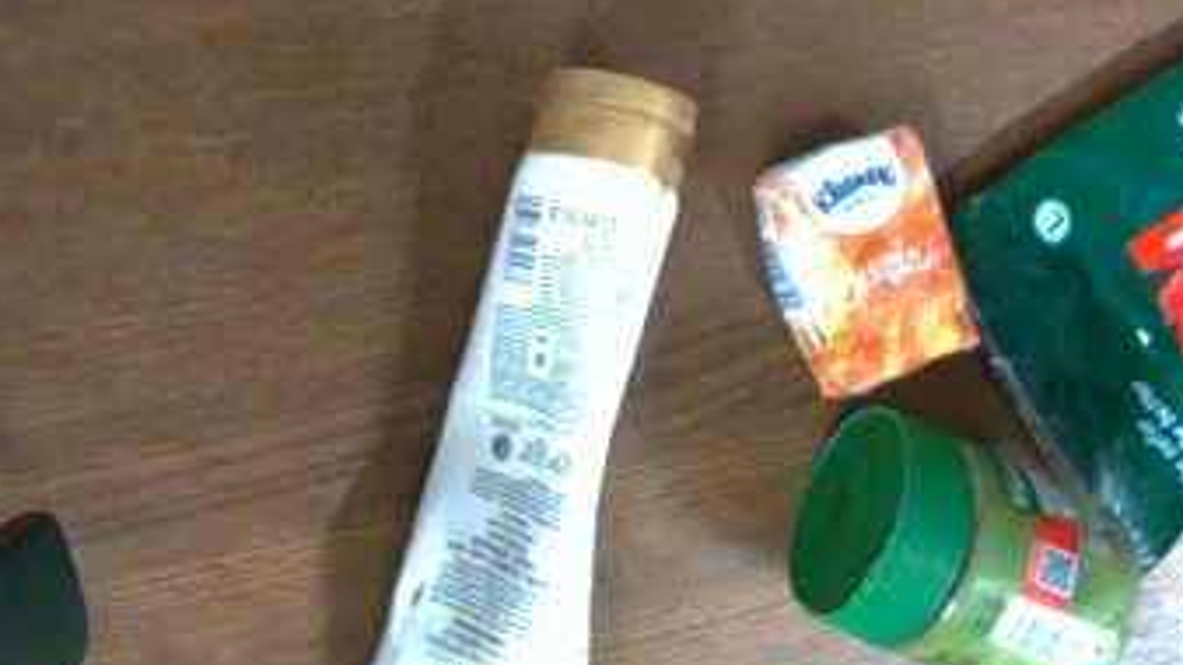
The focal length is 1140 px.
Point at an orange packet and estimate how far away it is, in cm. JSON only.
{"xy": [859, 246], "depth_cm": 35.4}
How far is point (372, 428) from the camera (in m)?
0.34
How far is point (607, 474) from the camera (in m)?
0.36
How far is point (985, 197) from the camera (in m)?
0.39
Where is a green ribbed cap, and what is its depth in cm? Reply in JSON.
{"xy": [880, 537], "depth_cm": 31.6}
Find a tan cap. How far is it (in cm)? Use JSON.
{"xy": [610, 117], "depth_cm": 32.2}
